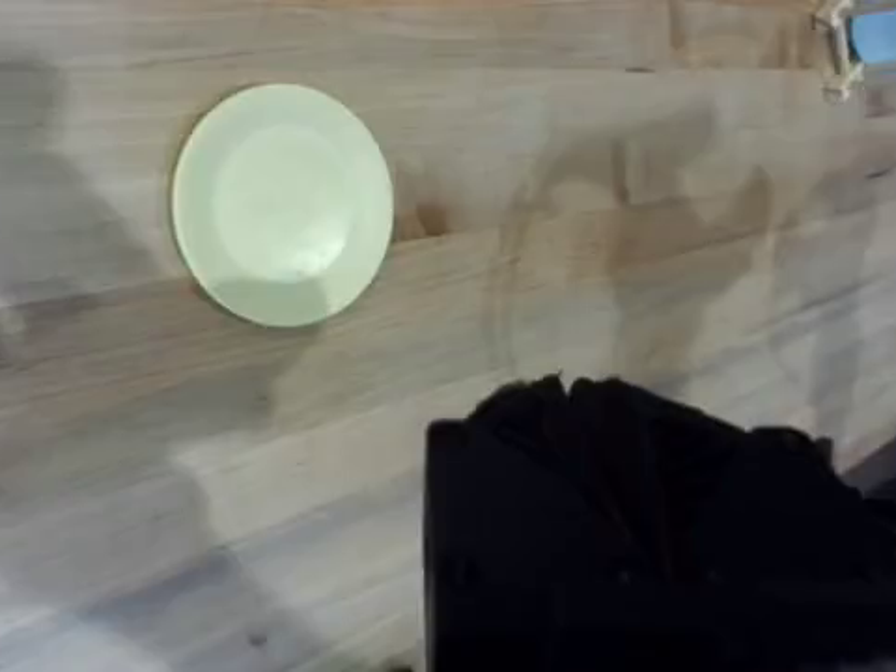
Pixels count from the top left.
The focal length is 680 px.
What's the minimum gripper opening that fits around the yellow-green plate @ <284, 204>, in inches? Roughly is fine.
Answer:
4 inches
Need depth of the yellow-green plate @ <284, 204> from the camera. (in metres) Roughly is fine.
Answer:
0.33 metres
